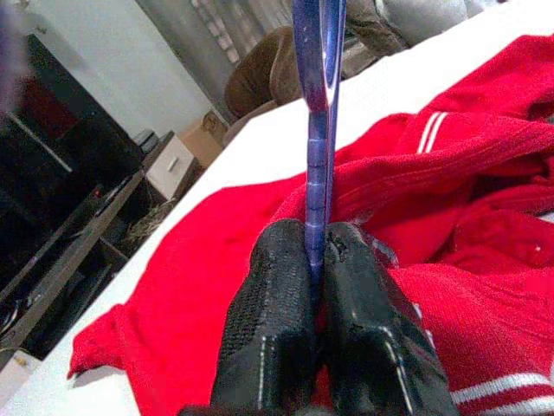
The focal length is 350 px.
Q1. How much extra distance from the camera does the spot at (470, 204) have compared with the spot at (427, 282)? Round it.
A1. 12 cm.

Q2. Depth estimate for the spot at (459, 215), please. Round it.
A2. 22 cm.

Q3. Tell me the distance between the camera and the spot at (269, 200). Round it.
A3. 42 cm.

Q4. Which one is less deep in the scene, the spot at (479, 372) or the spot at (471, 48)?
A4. The spot at (479, 372).

